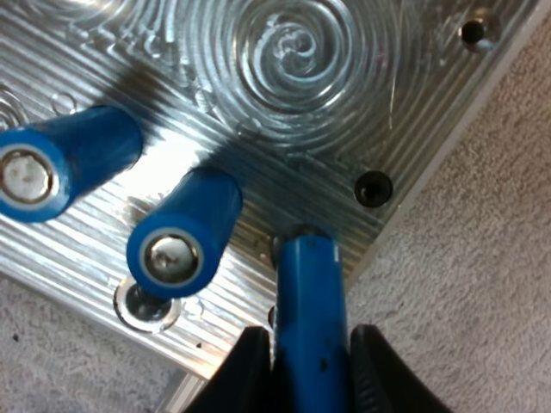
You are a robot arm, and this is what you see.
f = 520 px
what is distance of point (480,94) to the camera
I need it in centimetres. 13.9cm.
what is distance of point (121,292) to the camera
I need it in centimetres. 15.7cm.
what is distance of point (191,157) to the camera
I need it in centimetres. 14.4cm.
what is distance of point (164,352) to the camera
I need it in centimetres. 16.3cm.
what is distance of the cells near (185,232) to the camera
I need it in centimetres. 10.2cm.
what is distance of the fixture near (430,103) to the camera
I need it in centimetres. 13.9cm.
